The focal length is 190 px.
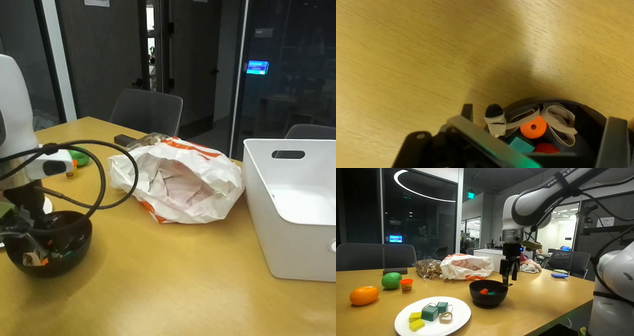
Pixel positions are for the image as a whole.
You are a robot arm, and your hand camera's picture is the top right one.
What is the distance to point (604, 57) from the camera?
24.3 centimetres

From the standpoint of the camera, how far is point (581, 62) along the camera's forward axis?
24.4 centimetres

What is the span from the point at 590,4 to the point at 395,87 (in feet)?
0.856

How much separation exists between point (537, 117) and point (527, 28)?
110 mm

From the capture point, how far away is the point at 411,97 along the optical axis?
0.252 metres

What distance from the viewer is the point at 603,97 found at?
257 mm

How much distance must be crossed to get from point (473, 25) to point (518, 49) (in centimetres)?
6.3

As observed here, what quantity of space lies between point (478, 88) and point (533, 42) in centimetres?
9.0

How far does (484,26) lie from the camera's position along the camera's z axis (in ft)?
0.759

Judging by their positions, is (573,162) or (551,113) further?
(551,113)

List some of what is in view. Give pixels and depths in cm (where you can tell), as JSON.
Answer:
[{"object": "tan band", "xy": [562, 128]}, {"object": "orange disc", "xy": [533, 128], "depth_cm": 24.1}, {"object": "teal block", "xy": [521, 145], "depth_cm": 23.5}]

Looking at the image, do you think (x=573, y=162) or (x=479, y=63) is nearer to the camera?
(x=573, y=162)

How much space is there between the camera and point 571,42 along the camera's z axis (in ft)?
0.779

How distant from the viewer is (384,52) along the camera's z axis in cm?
23.8

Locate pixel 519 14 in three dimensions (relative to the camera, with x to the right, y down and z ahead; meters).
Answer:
(0.041, -0.083, 0.228)

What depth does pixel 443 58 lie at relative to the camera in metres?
0.240

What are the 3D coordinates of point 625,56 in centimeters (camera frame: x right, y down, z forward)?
(18.0, -3.5, 24.3)
